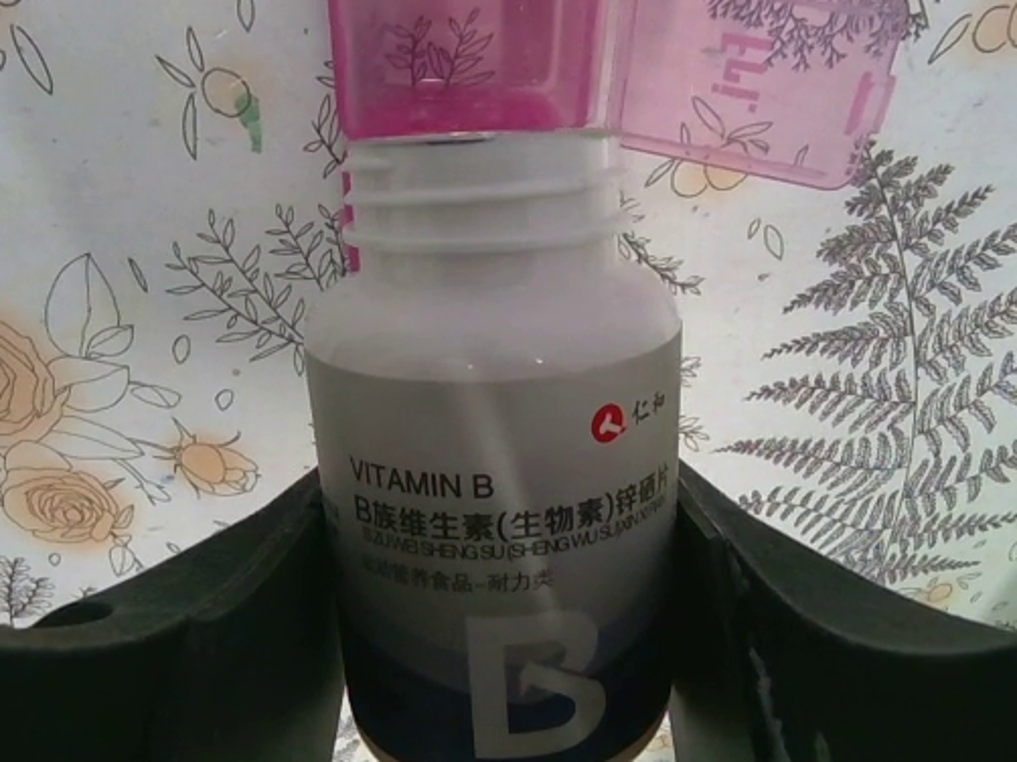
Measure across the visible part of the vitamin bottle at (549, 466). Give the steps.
Actual size: about 4.6 cm
Edge pixels: (321, 474), (675, 462)
Size in pixels = sqrt((675 - 321)^2 + (474 - 462)^2) = 354 px
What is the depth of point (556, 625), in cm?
9.7
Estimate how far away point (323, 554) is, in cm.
10.9
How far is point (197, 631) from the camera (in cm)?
6.9
